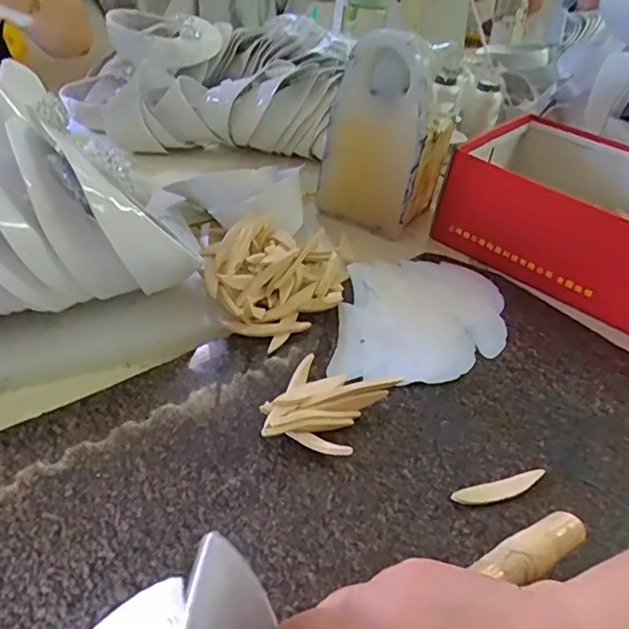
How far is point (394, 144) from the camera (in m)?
0.579
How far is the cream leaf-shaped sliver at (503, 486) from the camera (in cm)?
37.1
